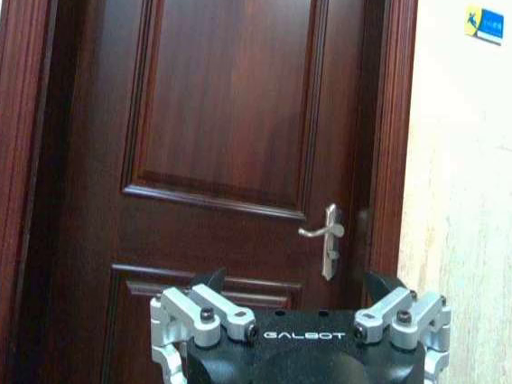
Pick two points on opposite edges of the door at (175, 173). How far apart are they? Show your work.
Real span ≈ 66.0 cm
Edges: (67, 169), (357, 181)
Span in the image = sqrt((357 - 67)^2 + (181 - 169)^2) = 290 px
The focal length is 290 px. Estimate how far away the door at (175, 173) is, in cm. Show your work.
Distance from the camera = focal length * real span / span in the image = 290 * 66.0 / 290 = 66.0 cm
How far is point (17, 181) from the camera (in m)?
0.502
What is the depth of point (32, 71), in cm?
51.6
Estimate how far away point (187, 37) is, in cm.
68.4
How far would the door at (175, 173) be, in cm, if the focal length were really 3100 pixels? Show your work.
Distance from the camera = focal length * real span / span in the image = 3100 * 66.0 / 290 = 705.5 cm
